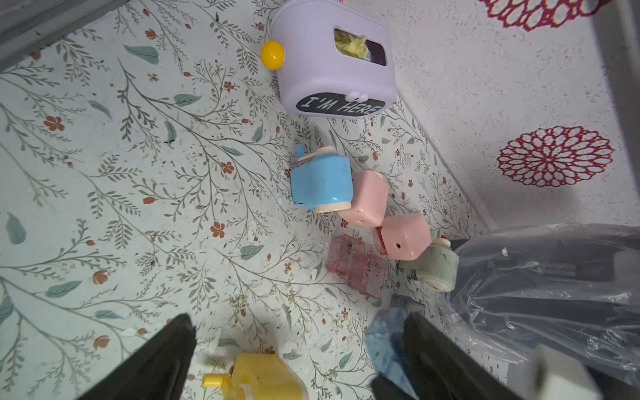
lens-to-pink sharpener at pixel (x=403, y=235) distance	34.2 cm
the pink sharpener at pixel (x=403, y=235) est. width	9.1 cm
